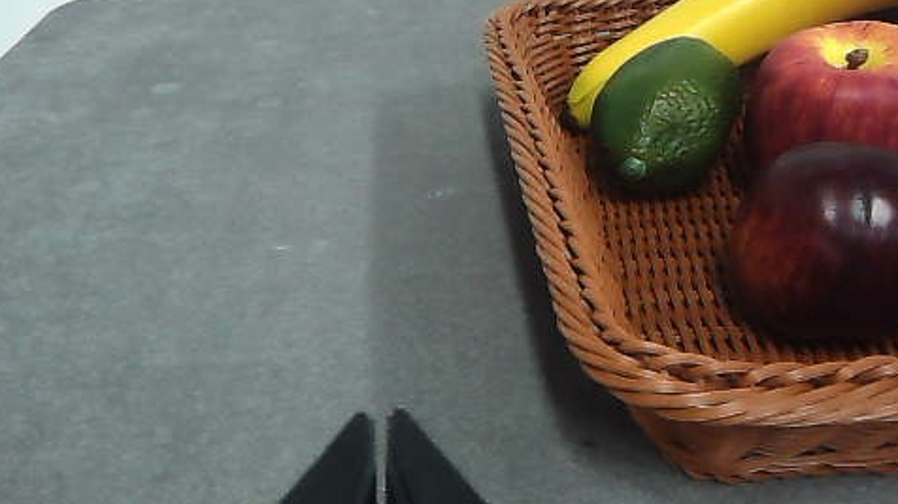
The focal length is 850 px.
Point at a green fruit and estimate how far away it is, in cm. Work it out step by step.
Location: (666, 108)
Endpoints: (618, 182), (714, 48)
Size in pixels = √((714 - 618)² + (182 - 48)²) = 165 px
Physical size ≈ 7.0 cm
Depth = focal length · physical size / size in pixels = 850 · 7.0 / 165 = 36.1 cm
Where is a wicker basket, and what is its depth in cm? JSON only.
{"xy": [738, 404], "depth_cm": 20.4}
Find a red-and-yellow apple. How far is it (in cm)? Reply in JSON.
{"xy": [855, 80], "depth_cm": 30.6}
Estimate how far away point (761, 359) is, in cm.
28.1
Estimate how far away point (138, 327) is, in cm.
33.3
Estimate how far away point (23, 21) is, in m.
0.723
